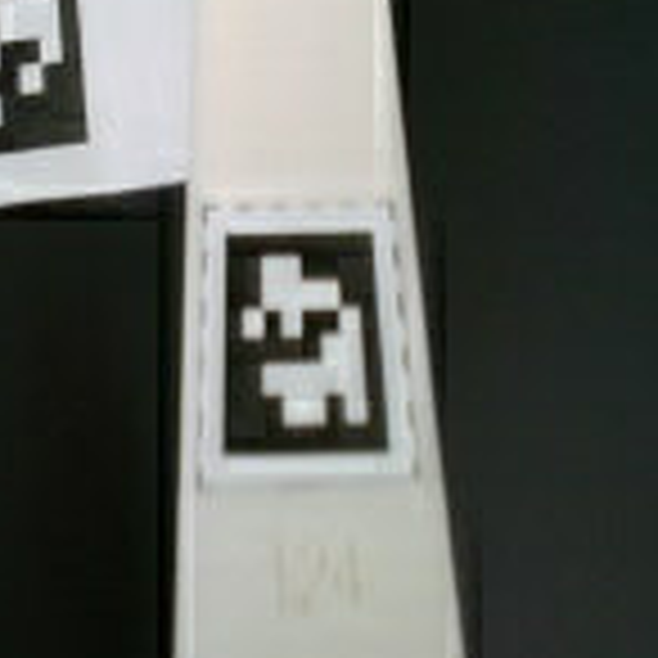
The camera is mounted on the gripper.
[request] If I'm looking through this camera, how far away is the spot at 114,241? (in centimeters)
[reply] That's 20.0 cm.
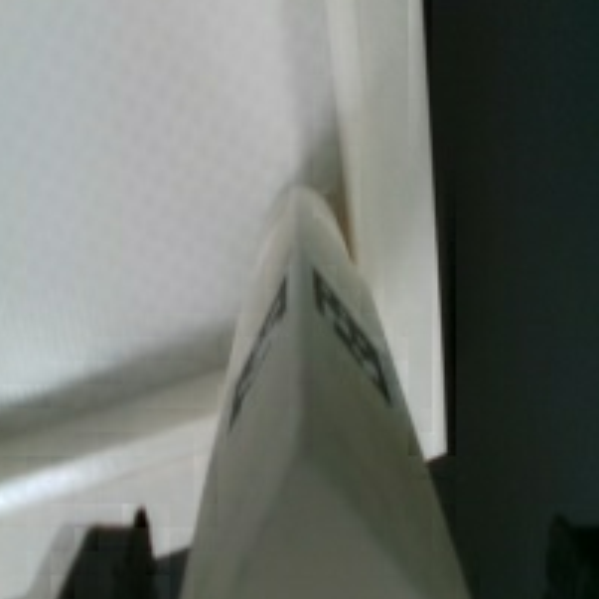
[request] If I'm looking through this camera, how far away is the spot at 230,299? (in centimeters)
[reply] That's 18.4 cm.
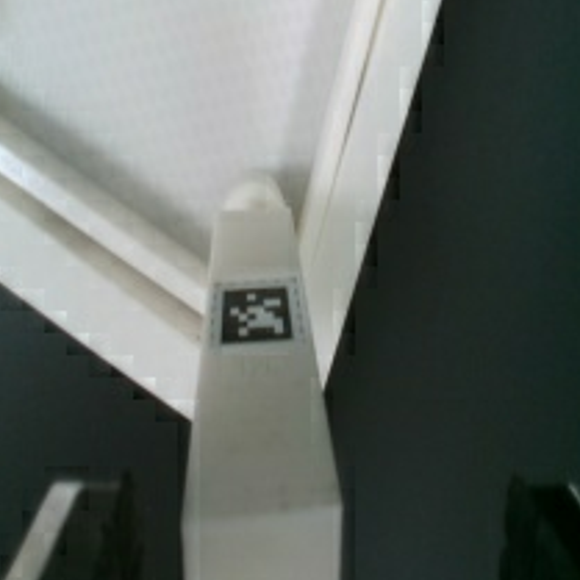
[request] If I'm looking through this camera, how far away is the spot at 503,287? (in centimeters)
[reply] That's 23.4 cm.
